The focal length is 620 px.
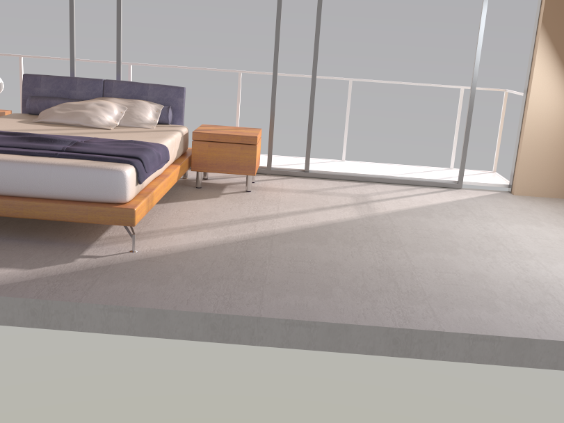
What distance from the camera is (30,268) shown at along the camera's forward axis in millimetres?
3819

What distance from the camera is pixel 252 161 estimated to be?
593 cm

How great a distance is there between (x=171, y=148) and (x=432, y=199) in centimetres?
270

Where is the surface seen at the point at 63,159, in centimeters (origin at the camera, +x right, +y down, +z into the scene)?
(-151, -36, 426)

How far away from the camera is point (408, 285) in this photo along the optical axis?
3972 millimetres

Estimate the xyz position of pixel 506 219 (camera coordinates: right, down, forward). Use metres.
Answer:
(2.09, 0.07, 5.73)

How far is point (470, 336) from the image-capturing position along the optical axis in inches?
132

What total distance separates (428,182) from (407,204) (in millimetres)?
976

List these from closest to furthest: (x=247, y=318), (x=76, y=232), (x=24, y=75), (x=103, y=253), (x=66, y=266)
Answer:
(x=247, y=318), (x=66, y=266), (x=103, y=253), (x=76, y=232), (x=24, y=75)

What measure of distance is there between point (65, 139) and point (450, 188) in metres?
4.16

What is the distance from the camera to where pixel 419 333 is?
11.1 ft

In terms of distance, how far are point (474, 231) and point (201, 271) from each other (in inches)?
99.9

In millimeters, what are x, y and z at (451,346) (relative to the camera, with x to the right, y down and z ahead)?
(925, 733, 3384)

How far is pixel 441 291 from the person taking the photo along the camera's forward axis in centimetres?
392

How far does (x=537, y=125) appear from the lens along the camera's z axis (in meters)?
6.53

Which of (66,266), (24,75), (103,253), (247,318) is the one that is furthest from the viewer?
(24,75)

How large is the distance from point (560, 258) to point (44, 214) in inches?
149

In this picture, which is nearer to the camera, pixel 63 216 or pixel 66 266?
pixel 66 266

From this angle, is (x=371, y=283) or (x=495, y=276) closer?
(x=371, y=283)

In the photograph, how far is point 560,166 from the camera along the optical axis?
6.64 metres

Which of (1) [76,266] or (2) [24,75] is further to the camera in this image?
(2) [24,75]

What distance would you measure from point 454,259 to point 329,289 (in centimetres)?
120

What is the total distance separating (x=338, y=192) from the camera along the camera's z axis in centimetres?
632
